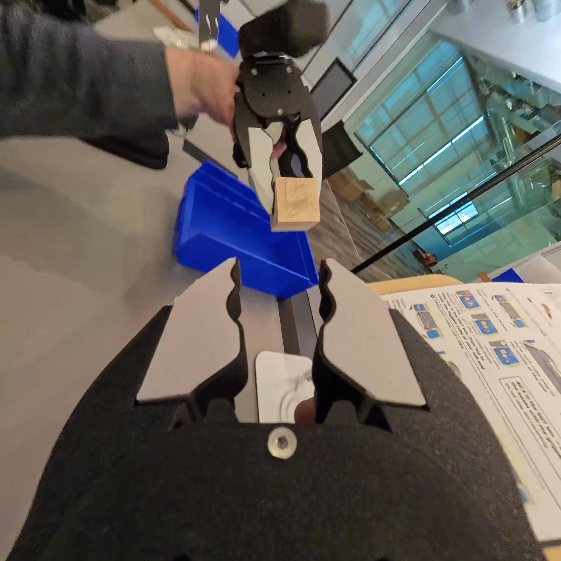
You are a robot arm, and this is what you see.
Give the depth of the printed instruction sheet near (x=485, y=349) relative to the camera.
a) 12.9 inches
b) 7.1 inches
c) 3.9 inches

a) 12.9 inches

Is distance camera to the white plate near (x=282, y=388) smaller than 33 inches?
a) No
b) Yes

b) Yes

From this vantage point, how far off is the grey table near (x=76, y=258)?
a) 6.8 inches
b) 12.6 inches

b) 12.6 inches

